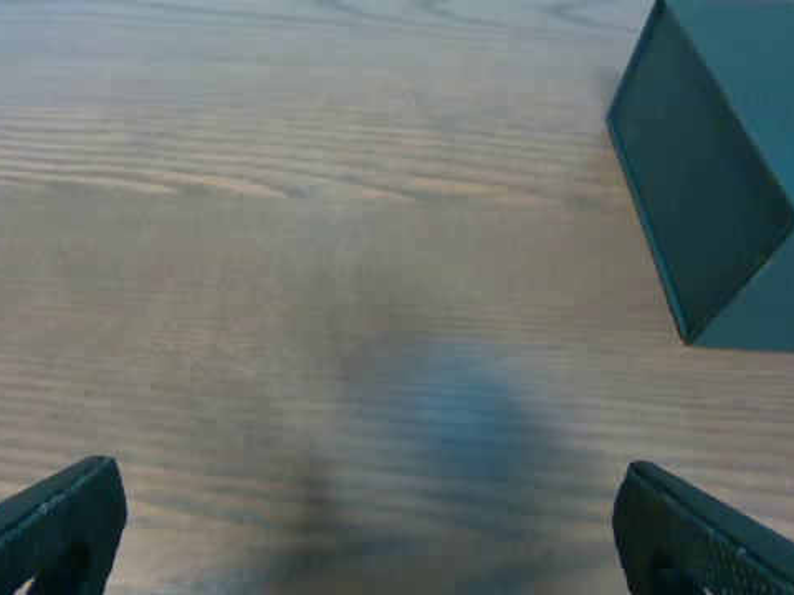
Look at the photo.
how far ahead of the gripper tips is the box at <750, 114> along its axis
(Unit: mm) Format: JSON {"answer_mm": 163}
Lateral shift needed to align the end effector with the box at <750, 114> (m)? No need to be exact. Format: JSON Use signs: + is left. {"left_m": -0.16}
